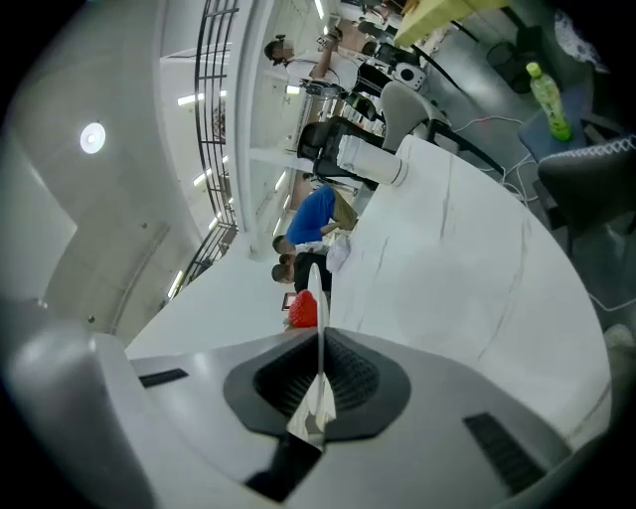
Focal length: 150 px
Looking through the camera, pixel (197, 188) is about 474.3 cm away.
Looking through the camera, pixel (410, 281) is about 27.1 cm away.
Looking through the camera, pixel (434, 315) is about 19.4 cm away.
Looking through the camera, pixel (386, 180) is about 37.0 cm away.
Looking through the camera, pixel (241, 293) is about 196.4 cm away.
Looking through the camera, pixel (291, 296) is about 190.8 cm away.
